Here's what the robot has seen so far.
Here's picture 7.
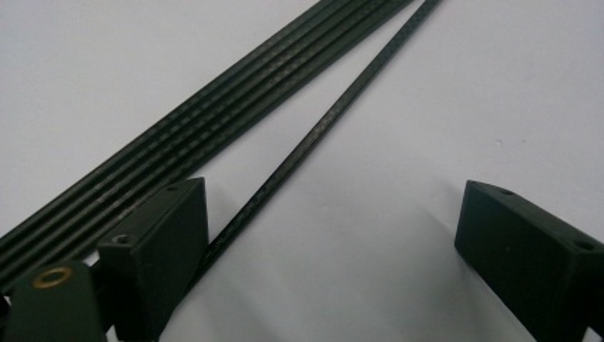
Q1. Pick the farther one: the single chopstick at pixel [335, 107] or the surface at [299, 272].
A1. The single chopstick at pixel [335, 107]

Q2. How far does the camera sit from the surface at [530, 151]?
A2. 11.9 centimeters

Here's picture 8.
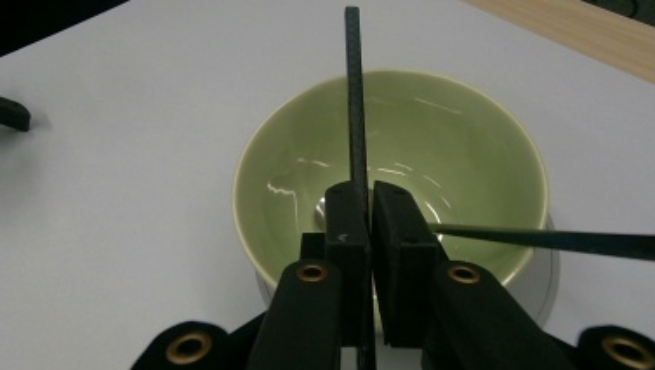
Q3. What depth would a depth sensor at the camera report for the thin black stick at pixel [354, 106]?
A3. 11.9 centimeters

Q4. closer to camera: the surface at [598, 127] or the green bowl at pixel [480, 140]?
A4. The green bowl at pixel [480, 140]

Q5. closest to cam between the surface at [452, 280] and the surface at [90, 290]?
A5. The surface at [452, 280]

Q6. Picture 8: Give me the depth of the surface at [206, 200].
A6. 23.8 centimeters

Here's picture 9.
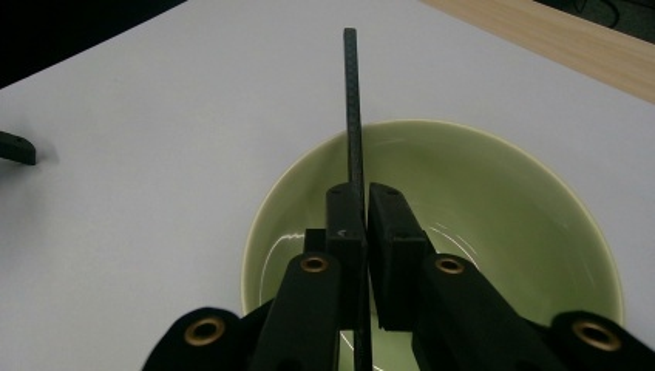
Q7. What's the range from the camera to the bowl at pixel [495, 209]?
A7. 14.8 centimeters

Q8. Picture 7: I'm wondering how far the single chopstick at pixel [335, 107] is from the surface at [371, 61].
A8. 3.0 centimeters

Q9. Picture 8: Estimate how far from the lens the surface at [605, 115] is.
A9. 24.2 centimeters

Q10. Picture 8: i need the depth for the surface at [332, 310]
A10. 6.1 centimeters

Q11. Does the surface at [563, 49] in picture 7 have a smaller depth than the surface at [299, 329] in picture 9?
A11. No

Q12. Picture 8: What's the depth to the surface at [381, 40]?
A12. 30.8 centimeters

